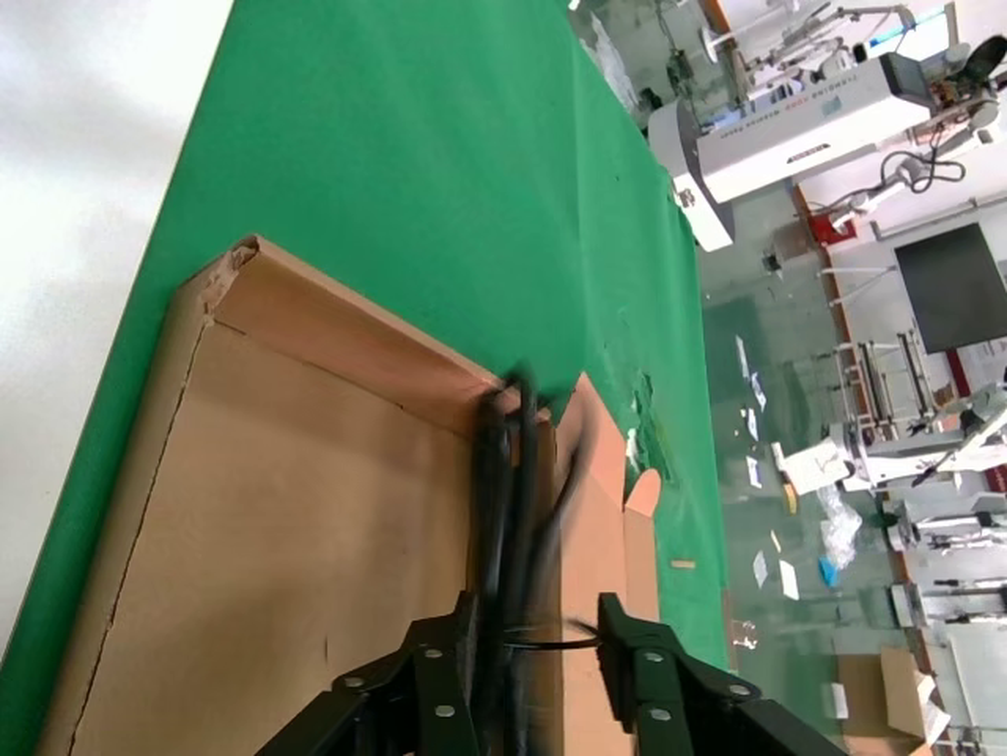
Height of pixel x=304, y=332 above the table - 20 millimeters.
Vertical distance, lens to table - 211 millimeters.
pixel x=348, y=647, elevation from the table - 0 millimeters.
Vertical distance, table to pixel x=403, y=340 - 44 millimeters.
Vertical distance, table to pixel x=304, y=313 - 30 millimeters.
